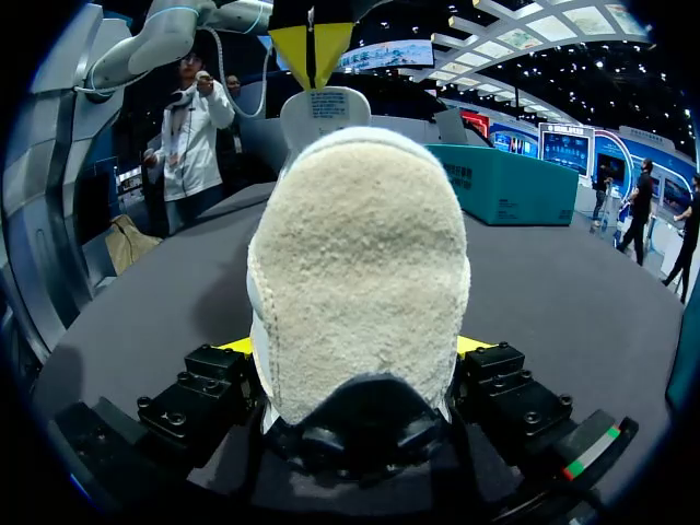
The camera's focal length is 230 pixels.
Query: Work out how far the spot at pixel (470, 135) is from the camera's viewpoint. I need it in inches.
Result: That's 94.4 in.
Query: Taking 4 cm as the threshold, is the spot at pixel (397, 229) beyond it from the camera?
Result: Yes.
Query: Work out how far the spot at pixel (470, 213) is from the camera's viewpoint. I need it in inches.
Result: About 16.9 in.
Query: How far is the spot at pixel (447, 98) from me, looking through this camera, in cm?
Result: It's about 396.0 cm away.
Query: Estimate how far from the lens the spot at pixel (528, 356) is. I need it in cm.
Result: Depth: 12.0 cm.
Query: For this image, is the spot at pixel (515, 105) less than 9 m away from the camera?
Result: Yes.
